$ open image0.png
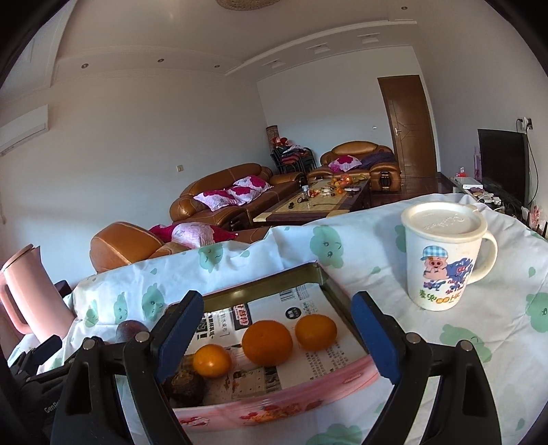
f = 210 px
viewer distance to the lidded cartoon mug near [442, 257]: 5.6 inches
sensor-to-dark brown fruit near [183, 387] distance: 5.5 inches
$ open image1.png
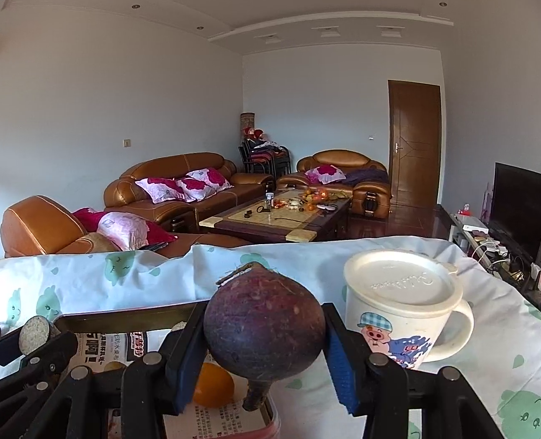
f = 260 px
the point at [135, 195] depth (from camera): 88.1 inches
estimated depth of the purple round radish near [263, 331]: 3.4 inches
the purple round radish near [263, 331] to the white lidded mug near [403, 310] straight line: 3.9 inches
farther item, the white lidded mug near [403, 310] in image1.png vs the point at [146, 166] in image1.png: The point at [146, 166] in image1.png
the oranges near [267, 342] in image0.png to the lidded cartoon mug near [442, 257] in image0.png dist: 6.7 inches
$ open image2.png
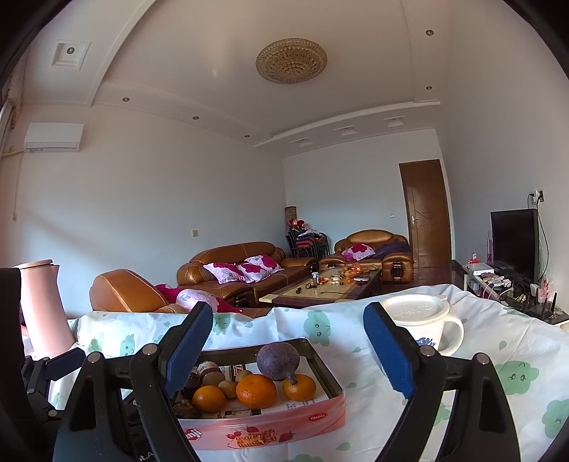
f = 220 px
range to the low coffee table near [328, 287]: 72.3 inches
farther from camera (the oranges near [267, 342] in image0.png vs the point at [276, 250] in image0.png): The point at [276, 250] in image0.png
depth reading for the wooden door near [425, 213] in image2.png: 141.4 inches
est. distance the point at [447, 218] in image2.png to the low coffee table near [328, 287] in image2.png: 128.2 inches
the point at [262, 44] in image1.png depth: 147.2 inches
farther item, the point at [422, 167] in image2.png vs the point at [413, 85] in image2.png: The point at [422, 167] in image2.png
